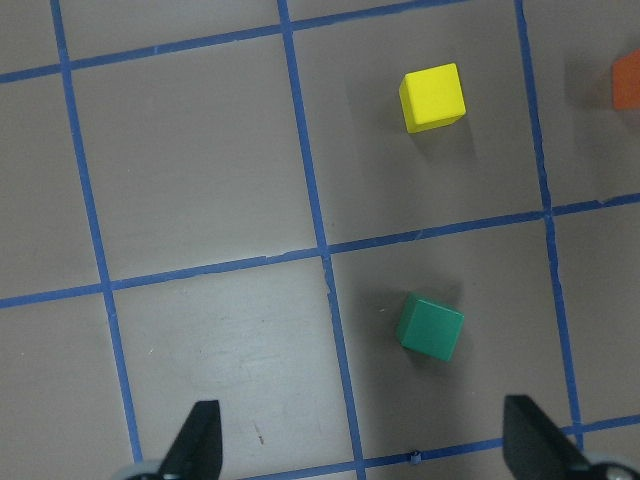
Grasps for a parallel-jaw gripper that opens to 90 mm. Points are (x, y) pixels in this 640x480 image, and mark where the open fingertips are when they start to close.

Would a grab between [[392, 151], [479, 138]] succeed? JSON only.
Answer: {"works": false, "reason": "misses"}

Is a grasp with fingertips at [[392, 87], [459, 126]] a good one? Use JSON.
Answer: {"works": true}

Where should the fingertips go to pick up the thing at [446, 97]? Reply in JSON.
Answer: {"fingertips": [[391, 109], [465, 95]]}

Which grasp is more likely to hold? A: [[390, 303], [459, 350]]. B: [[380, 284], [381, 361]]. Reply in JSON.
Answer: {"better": "A", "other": "slips"}

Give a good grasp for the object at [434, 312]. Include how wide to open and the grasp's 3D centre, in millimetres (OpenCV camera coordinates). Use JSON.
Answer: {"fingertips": [[424, 361], [425, 284]], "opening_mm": 81, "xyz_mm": [105, 83, 477]}

